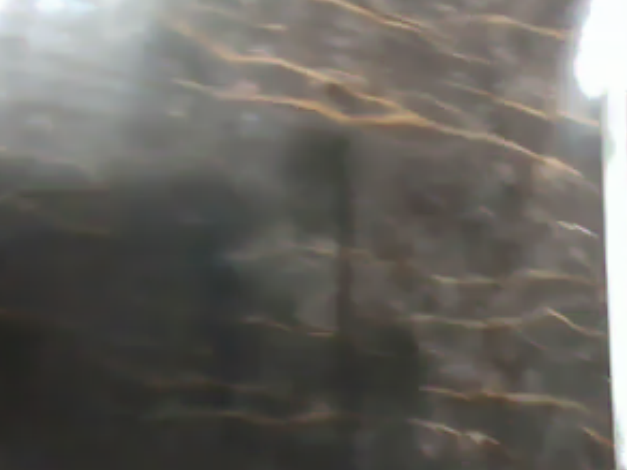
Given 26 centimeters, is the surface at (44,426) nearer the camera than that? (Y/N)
N
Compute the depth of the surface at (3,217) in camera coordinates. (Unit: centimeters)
41.6 centimeters
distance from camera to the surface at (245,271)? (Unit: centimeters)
44.6 centimeters
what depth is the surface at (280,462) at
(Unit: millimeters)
471 millimeters
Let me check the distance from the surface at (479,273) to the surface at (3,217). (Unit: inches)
8.5 inches
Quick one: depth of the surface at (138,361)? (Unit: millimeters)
443 millimeters
